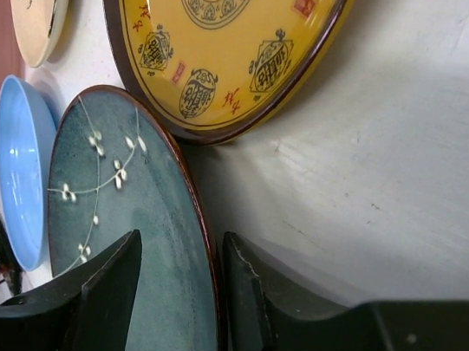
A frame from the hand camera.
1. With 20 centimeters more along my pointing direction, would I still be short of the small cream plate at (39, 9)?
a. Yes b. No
a
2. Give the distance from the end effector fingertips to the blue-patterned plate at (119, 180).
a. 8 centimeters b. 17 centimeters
a
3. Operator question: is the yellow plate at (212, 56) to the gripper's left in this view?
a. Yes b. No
b
